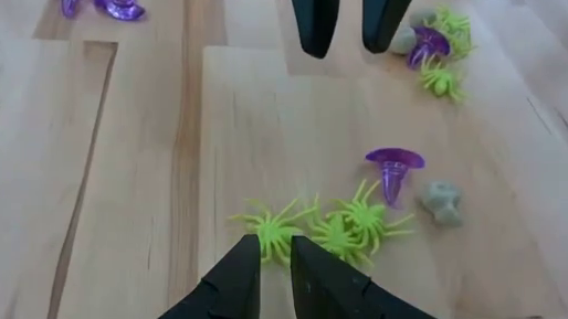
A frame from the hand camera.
> L/R offset to the thin purple trinket at (x=397, y=159) from the tips? Use mm. Roughly is fine.
53 mm right
> How far are you from the green spider at (x=274, y=229)? Measure from the fingertips. Use mm. Roughly is fine.
22 mm
> In the wrist image, what vertical offset does the thin purple trinket at (x=397, y=159) have from the end effector's pointing axis? Use mm. Roughly is fine.
16 mm up
> Give the depth of the thin purple trinket at (x=397, y=159) relative to the camera. Use mm. Roughly is fine.
148 mm
